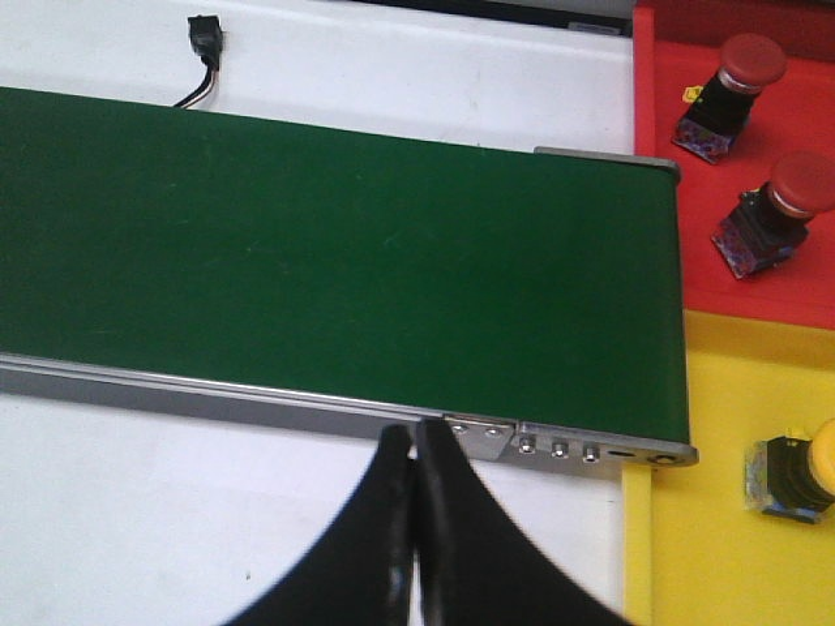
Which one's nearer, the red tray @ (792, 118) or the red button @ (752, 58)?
The red button is closest.
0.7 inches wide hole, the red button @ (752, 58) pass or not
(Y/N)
N
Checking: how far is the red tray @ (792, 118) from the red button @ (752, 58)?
They're about 10.7 centimetres apart.
